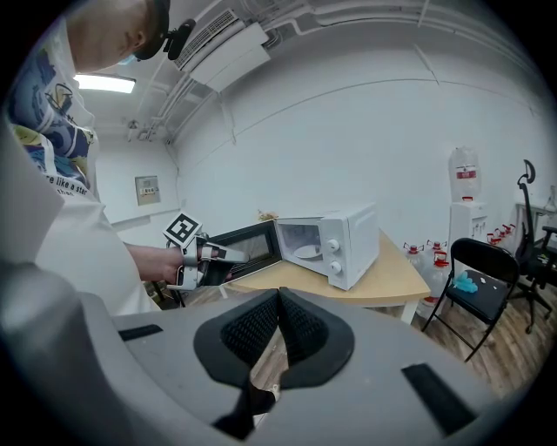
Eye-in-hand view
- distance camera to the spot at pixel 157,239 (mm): 2036
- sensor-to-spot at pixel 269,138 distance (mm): 1358
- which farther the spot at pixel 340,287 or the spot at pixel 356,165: spot at pixel 356,165
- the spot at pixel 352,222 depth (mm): 364
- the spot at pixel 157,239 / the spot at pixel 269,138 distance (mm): 2704
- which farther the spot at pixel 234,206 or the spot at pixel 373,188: spot at pixel 234,206
